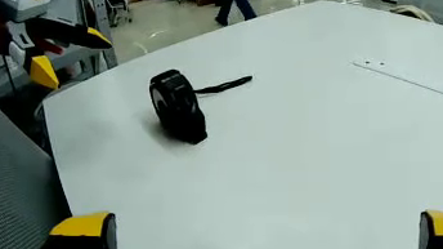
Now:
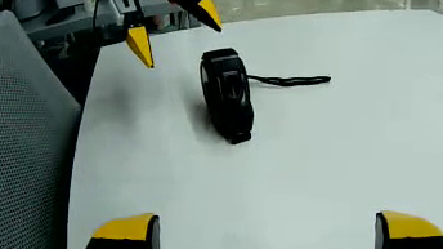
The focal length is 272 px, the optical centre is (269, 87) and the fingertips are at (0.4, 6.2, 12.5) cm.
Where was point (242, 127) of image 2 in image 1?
[198, 129]
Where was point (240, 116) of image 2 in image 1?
[193, 122]
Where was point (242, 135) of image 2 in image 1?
[200, 135]
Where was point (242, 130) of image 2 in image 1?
[199, 132]
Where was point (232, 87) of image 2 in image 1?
[184, 97]
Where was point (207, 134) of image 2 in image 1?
[171, 143]
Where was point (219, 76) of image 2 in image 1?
[172, 92]
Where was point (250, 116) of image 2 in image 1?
[202, 120]
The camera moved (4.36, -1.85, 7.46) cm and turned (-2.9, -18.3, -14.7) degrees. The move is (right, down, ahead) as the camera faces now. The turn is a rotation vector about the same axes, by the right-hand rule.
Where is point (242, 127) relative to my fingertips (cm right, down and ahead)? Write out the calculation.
In image 1: (198, 129)
Lens distortion: small
Corrected for the turn = (198, 129) rotated by (2.9, 18.3, 14.7) degrees = (279, 106)
Parallax in x = 279 − 242 = 37 px
Pixels from centre = 279 − 269 = 10 px
Depth = (focal length × move right − pixels from centre × move ahead) / parallax = (272 × 4.36 − 10 × 7.46) / 37 = (1185.92 − 74.6) / 37 = 1111.32 / 37 = 30.0 cm
Right of the camera = (x − centre x) × depth / focal length = (242 − 269) × 30.0 / 272 = -3.0 cm
Down from the camera = (y − centre y) × depth / focal length = (127 − 87) × 30.0 / 272 = 4.4 cm
From the fingertips = (right, down, depth) − fingertips = (-3.0, 4.4, 30.0) − (0.4, 6.2, 12.5) = (-3.4, -1.8, 17.5) cm
Is that point where the fingertips would close? no
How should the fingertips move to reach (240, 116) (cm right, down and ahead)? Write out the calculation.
In image 1: (193, 122)
Lens distortion: small
Corrected for the turn = (193, 122) rotated by (2.9, 18.3, 14.7) degrees = (277, 98)
Parallax in x = 277 − 240 = 37 px
Pixels from centre = 277 − 269 = 8 px
Depth = (focal length × move right − pixels from centre × move ahead) / parallax = (272 × 4.36 − 8 × 7.46) / 37 = (1185.92 − 59.68) / 37 = 1126.24 / 37 = 30.4 cm
Right of the camera = (x − centre x) × depth / focal length = (240 − 269) × 30.4 / 272 = -3.2 cm
Down from the camera = (y − centre y) × depth / focal length = (116 − 87) × 30.4 / 272 = 3.2 cm
From the fingertips = (right, down, depth) − fingertips = (-3.2, 3.2, 30.4) − (0.4, 6.2, 12.5) = (-3.6, -3.0, 17.9) cm
Is that point where the fingertips would close? no
